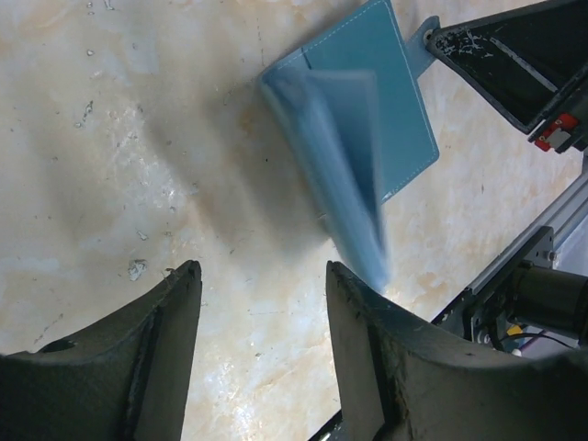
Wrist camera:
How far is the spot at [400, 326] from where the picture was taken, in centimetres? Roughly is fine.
It's roughly 9 cm from the lens.
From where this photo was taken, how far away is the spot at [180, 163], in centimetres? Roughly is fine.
Looks like 17 cm.
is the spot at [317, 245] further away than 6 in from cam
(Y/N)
Y
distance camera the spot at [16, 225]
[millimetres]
129 mm.
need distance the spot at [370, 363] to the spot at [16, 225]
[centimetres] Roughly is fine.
Roughly 12 cm in a straight line.
